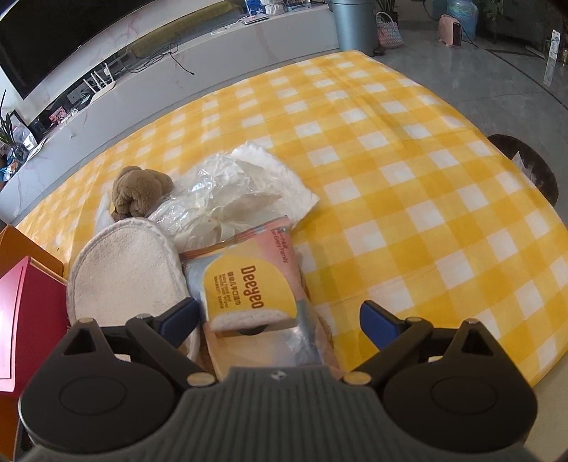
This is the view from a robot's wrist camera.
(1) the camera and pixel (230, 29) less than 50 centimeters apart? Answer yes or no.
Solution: no
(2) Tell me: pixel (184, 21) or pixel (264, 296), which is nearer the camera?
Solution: pixel (264, 296)
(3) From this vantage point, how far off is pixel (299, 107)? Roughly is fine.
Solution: 33 centimeters
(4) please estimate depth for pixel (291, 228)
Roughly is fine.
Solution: 22 centimeters
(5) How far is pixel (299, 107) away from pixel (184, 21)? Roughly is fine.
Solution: 149 centimeters
